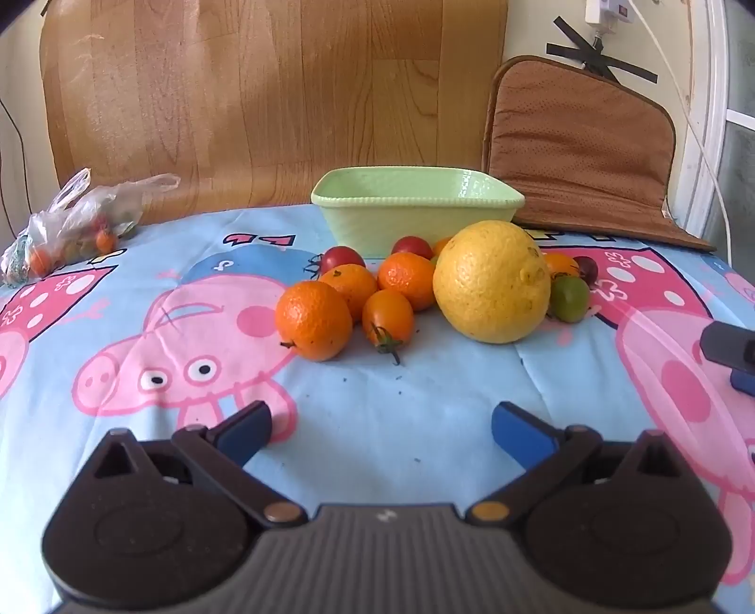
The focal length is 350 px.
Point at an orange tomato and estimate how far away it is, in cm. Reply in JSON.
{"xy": [313, 318], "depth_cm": 16.0}
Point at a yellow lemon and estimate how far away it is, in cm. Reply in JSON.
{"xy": [491, 280], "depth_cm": 16.0}
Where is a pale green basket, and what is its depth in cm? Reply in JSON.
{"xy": [371, 208], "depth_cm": 23.8}
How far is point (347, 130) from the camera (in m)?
0.42
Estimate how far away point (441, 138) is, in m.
0.44
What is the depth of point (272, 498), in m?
0.06
